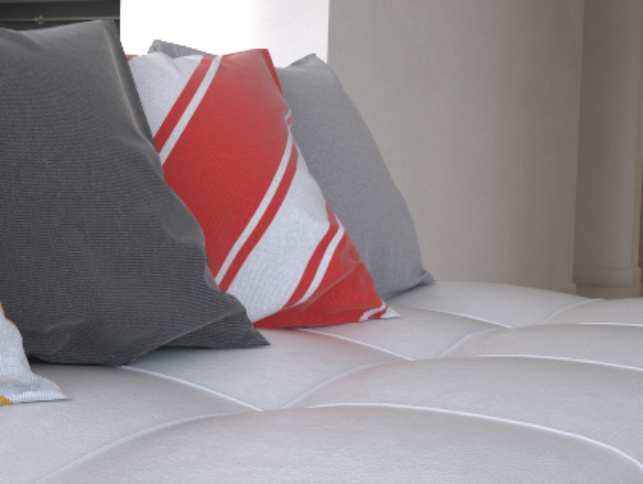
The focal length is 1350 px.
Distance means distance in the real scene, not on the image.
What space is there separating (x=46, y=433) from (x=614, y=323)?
3.73 ft

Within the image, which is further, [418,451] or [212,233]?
[212,233]

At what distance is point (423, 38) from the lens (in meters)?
4.59

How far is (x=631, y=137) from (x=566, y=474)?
20.6 feet

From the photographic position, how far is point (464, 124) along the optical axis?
196 inches

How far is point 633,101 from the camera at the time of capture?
7171mm

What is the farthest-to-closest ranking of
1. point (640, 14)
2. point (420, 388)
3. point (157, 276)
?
point (640, 14)
point (157, 276)
point (420, 388)

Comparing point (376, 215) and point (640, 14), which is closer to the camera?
point (376, 215)

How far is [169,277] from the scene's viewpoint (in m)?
1.52

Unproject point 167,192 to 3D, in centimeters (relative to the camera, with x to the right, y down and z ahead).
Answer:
(-18, -6, 155)

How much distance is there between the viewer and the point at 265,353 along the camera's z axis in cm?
159

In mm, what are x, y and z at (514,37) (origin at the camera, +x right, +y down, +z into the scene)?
(773, -819, 5396)

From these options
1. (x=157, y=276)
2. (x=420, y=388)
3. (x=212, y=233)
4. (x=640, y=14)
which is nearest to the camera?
(x=420, y=388)

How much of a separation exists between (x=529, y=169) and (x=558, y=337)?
390 cm

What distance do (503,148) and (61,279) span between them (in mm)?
4106

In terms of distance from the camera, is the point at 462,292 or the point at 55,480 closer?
the point at 55,480

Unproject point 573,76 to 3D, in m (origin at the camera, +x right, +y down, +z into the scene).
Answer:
(1.15, -0.75, 6.13)

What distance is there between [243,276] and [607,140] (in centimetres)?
576

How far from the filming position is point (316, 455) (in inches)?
41.8

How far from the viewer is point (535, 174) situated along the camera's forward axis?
5.73 m

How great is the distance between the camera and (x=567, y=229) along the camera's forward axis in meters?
6.18

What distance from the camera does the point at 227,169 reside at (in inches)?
69.6

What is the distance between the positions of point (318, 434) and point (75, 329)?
41cm
